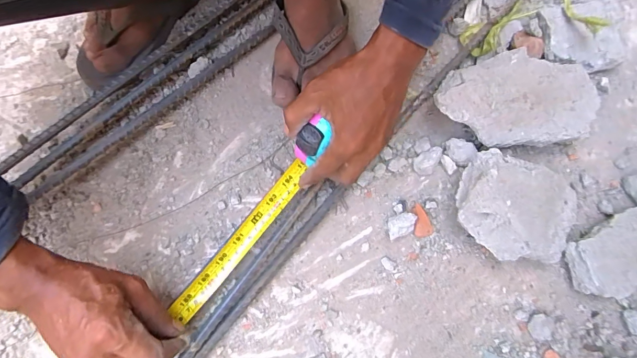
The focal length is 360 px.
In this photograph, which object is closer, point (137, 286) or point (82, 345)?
point (82, 345)

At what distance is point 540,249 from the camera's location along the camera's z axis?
35.0 cm

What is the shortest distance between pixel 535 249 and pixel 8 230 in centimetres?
45.7

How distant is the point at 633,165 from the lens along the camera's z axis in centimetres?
40.8

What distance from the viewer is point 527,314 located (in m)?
0.36

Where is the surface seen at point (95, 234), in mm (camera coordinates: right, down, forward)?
(-246, 60, 412)

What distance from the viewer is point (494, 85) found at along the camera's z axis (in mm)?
383

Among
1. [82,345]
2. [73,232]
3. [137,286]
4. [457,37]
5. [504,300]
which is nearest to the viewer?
[82,345]

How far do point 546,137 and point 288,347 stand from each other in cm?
34.7

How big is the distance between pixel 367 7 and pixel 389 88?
267 millimetres

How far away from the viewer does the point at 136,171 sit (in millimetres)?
433

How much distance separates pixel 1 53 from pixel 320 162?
0.49 m

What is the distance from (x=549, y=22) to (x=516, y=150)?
0.576 ft

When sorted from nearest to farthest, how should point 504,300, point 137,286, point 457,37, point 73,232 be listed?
point 137,286
point 504,300
point 73,232
point 457,37

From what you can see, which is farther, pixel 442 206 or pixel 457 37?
pixel 457 37

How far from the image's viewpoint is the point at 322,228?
1.329ft

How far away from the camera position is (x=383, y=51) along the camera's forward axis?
0.922 feet

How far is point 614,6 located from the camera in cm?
46.0

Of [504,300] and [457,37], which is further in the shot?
[457,37]

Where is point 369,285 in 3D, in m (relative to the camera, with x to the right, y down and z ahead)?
(0.054, 0.110, 0.383)

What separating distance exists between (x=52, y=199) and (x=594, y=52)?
2.142 ft

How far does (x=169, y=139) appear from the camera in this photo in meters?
0.44

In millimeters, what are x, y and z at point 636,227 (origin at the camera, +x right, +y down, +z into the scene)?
(319, 48, 362)
